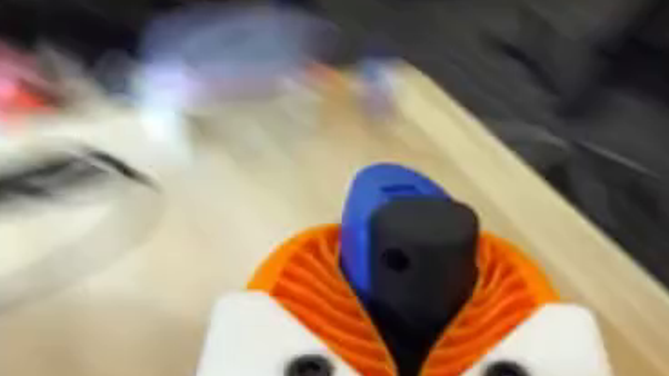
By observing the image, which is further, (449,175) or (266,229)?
(449,175)

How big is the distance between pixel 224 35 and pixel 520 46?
4.711 ft

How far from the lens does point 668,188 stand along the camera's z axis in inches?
99.01

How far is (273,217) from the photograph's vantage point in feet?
2.537

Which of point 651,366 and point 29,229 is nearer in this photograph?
point 651,366

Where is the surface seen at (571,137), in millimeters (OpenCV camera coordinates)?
(982, -212, 2684)

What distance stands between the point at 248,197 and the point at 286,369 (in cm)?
68.6

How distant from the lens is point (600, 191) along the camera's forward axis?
2.468 metres

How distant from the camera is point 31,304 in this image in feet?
2.086

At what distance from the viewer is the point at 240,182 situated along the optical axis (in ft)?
2.702

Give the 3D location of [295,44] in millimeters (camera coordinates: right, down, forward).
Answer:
(-51, -194, 906)

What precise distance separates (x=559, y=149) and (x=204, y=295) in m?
2.189

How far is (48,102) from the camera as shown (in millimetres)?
1015

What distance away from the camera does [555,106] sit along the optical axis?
6.592ft

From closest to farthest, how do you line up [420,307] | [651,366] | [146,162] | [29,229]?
[420,307] < [651,366] < [29,229] < [146,162]

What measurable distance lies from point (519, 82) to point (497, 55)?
304mm

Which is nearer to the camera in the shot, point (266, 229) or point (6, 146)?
point (266, 229)

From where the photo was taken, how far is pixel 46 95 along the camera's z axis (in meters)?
1.028

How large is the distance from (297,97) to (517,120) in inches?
82.16

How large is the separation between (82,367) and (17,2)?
7.255ft

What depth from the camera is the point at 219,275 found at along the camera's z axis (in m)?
0.687

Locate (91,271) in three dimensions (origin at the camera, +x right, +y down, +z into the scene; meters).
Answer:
(-0.237, 0.082, 0.678)

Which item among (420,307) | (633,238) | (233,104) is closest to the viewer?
(420,307)
